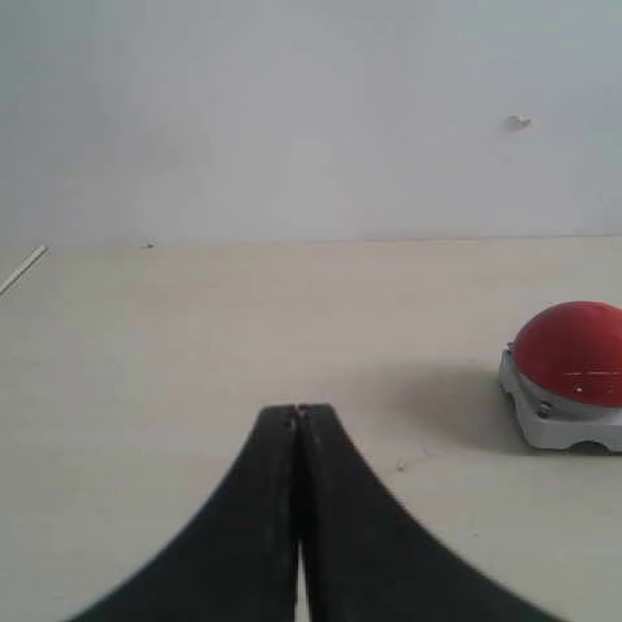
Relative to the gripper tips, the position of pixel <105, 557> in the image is lower.
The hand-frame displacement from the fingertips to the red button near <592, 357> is 18.0 centimetres right, 10.5 centimetres down and 24.4 centimetres forward.
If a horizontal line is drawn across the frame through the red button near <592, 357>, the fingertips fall below it.
